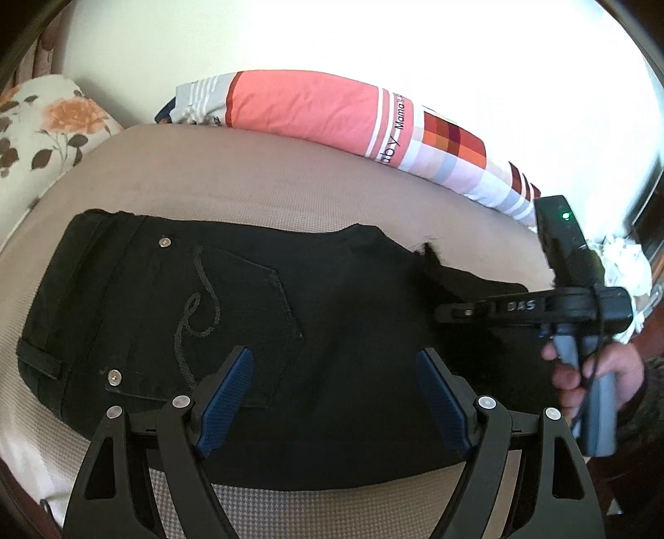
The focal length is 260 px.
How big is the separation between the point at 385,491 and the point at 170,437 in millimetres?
143

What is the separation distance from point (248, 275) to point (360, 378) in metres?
0.118

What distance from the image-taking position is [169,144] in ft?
1.068

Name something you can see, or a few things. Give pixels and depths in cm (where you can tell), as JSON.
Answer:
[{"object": "floral pillow", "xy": [46, 133]}, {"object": "beige mattress", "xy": [266, 183], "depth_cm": 31.4}]

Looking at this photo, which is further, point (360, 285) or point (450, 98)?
point (450, 98)

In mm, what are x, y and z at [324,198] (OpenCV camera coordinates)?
(-12, -109, 326)

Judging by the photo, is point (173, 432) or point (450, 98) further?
point (450, 98)

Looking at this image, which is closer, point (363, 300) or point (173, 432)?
point (173, 432)

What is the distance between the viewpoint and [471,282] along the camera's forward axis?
11.39 inches

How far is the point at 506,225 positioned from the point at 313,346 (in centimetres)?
59.9

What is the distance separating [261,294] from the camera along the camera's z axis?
19.4 centimetres

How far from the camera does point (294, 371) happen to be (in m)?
0.164

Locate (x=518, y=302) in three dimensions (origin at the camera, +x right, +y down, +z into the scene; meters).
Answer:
(0.127, 0.015, 0.142)

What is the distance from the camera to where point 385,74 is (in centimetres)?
40.5

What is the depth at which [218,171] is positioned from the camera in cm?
30.2

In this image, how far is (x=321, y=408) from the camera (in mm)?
153

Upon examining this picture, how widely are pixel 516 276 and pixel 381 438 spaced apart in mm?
395

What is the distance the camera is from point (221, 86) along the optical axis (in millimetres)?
365
